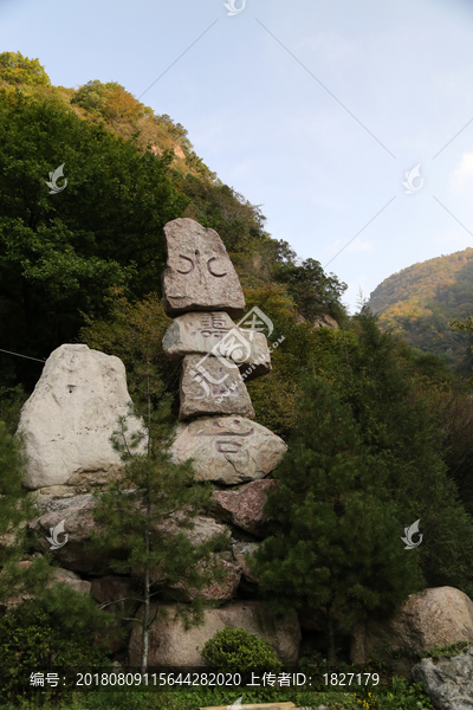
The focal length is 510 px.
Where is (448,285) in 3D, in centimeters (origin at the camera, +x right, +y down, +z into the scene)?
(1760, -574, 4269)

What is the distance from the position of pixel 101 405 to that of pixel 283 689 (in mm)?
4378

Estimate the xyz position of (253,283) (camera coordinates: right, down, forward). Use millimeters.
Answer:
(707, -2951, 21234)

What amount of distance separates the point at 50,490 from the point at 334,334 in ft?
51.2

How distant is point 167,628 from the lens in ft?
18.3

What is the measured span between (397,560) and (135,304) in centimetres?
1000

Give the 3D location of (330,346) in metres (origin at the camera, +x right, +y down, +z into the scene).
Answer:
(3.33, -0.31, 18.22)

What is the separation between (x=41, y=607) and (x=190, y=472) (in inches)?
76.3

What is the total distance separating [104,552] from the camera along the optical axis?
5.57 meters

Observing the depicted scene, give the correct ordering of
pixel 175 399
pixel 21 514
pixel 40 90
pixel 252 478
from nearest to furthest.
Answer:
pixel 21 514 → pixel 252 478 → pixel 175 399 → pixel 40 90

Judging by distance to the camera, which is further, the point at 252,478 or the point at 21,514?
the point at 252,478

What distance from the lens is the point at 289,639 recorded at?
237 inches

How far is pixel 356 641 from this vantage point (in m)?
6.10

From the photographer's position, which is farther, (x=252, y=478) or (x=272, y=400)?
(x=272, y=400)

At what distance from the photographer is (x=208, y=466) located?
23.9 feet

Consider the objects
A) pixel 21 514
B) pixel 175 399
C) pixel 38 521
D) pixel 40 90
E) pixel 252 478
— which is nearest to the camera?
pixel 21 514

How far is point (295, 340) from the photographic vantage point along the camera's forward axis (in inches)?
625

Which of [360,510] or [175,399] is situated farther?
[175,399]

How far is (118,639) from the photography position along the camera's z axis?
507cm

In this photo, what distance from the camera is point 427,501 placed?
282 inches

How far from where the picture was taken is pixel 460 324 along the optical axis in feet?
40.5

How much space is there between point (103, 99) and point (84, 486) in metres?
39.4

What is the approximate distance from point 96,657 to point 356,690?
2822 mm
